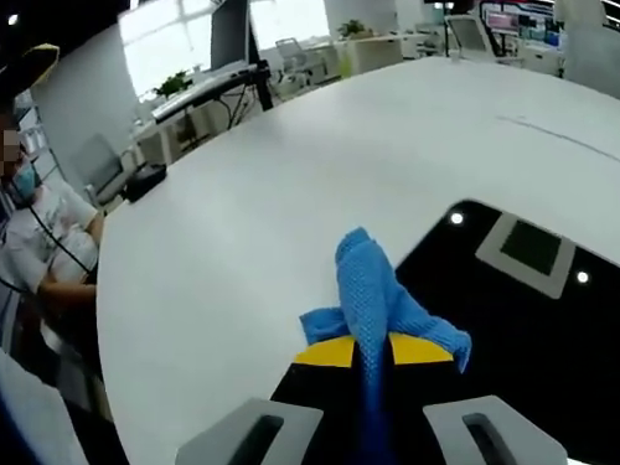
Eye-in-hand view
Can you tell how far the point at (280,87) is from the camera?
395.1 cm
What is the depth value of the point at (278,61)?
416.1 cm
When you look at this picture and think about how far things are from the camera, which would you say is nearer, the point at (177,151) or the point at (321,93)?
The point at (321,93)
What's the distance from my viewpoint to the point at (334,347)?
9.5 cm
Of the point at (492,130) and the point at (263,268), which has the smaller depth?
The point at (263,268)
